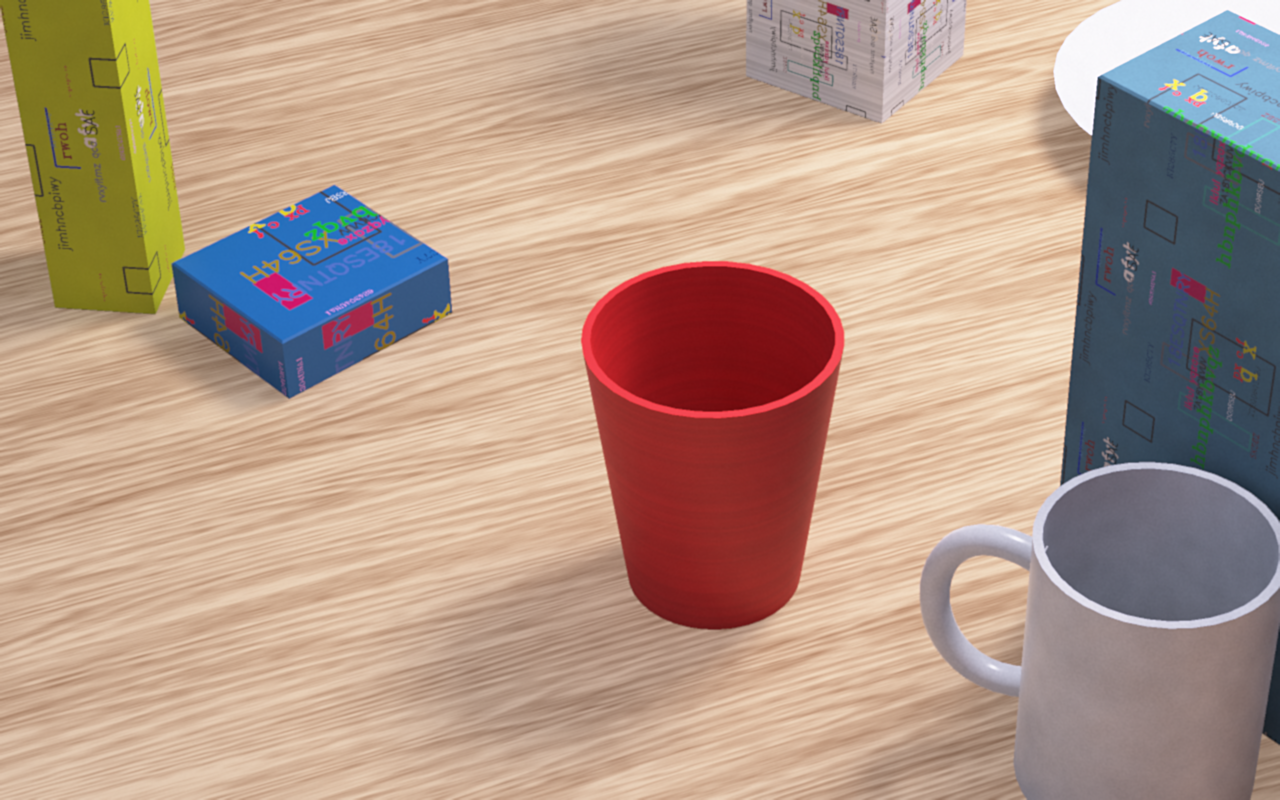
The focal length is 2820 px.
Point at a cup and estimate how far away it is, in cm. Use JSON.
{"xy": [713, 471], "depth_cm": 91.4}
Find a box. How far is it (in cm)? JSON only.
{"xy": [312, 290], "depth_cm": 108.6}
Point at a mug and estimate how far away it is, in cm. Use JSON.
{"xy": [1120, 670], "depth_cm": 84.0}
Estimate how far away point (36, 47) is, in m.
1.05
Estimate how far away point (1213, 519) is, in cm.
88.6
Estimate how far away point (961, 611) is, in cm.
97.5
